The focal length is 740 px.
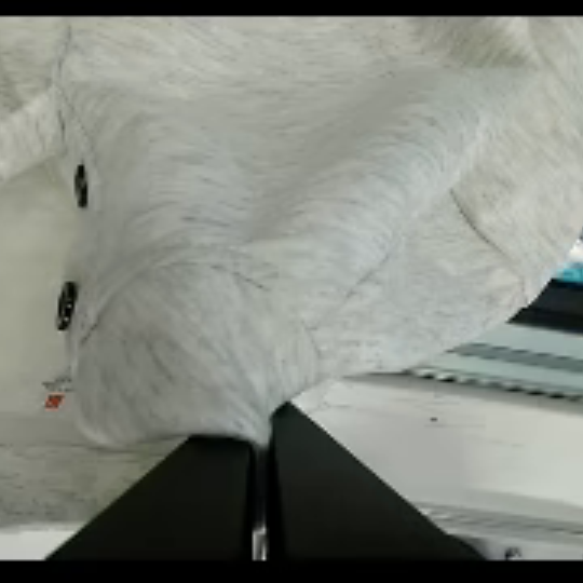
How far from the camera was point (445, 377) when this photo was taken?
40.3cm

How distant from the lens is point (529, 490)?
43.2cm

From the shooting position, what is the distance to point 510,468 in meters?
0.425

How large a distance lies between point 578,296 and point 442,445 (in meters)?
0.108

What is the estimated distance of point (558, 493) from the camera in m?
0.434

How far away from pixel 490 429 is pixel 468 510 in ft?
0.179

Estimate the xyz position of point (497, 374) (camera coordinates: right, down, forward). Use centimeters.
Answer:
(11.0, 4.5, 40.4)

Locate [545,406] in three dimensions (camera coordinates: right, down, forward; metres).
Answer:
(0.139, 0.063, 0.412)

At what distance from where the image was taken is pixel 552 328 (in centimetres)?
39.6

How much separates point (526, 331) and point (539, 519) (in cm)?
12.4

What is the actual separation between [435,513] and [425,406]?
7.2cm

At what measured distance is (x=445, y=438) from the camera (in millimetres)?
416

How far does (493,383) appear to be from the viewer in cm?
40.6

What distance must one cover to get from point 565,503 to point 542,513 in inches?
0.55

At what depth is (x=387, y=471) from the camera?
42.1 cm

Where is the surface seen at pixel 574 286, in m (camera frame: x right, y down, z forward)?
(0.144, -0.002, 0.388)

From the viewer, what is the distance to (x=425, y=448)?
16.42 inches
